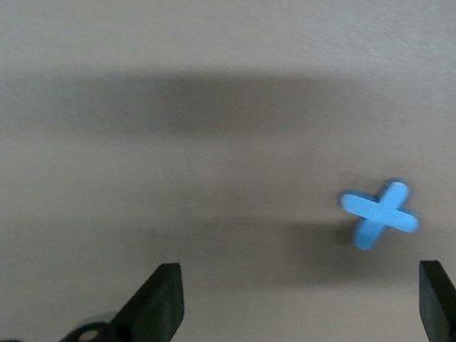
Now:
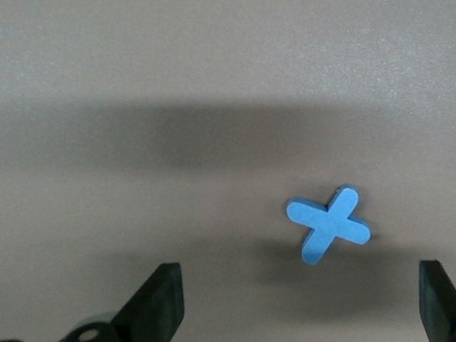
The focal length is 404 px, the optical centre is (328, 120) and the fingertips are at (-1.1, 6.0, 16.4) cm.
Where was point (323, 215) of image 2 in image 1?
[375, 206]
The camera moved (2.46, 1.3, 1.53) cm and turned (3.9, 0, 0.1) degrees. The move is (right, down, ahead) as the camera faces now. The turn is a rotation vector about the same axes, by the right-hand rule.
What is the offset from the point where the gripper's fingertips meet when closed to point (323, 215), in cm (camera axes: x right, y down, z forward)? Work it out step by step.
In image 1: (375, 206)
Lens distortion: small
Without the rotation = (375, 206) rotated by (-3.9, 0, -0.1) degrees = (376, 235)
Shift in x = 376 - 323 = 53 px
Pixels from centre = 376 - 328 = 48 px
Depth = (focal length × move right - pixels from centre × move ahead) / shift = (404 × 2.46 - 48 × 1.53) / 53 = (993.84 - 73.44) / 53 = 920.4 / 53 = 17.4 cm
Right of the camera = (x - centre x) × depth / focal length = (323 - 328) × 17.4 / 404 = -0.2 cm
Down from the camera = (y - centre y) × depth / focal length = (215 - 120) × 17.4 / 404 = 4.1 cm
Offset = (right, down, depth) - fingertips = (-0.2, 4.1, 17.4) - (-1.1, 6.0, 16.4) = (0.9, -1.9, 1.0) cm
Between the fingers? maybe
